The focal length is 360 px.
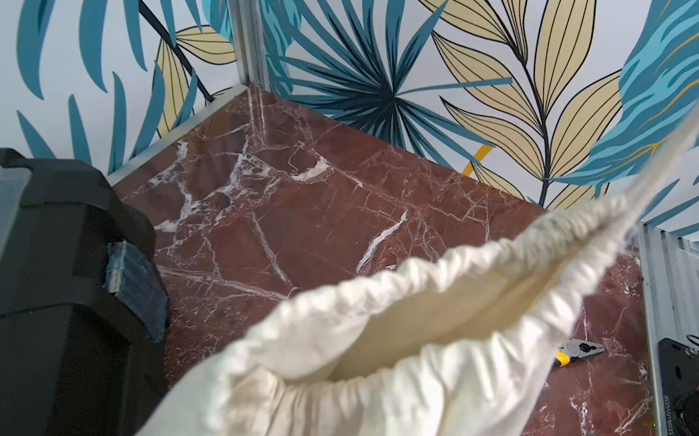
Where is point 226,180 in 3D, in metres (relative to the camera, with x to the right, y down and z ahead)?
(-0.163, -0.046, 0.534)

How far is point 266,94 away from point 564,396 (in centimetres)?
62.8

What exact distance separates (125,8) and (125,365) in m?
0.43

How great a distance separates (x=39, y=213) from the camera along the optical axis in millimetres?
246

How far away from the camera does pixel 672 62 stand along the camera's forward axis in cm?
41.0

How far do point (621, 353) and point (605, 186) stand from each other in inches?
10.57

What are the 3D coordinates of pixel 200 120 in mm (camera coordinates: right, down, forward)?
(-231, -143, 637)

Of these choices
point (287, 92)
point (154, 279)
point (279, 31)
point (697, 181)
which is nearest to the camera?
point (154, 279)

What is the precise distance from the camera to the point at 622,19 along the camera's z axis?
0.41m

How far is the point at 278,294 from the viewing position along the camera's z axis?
1.386ft

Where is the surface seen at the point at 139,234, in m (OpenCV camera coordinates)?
(-0.161, 0.014, 0.312)

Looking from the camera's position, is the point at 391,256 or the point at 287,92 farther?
the point at 287,92

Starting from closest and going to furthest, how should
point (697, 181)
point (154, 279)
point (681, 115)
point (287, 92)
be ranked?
1. point (154, 279)
2. point (681, 115)
3. point (697, 181)
4. point (287, 92)

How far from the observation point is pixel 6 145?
0.44m

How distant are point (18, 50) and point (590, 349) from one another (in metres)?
0.68

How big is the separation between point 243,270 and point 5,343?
25.0 centimetres

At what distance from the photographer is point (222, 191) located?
1.703 ft

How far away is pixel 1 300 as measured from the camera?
0.21 m

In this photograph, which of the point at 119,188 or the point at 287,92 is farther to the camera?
the point at 287,92

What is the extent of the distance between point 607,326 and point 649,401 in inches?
3.56

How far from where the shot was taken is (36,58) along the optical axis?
0.44 meters

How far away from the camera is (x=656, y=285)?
463 mm

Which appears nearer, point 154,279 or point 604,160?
point 154,279
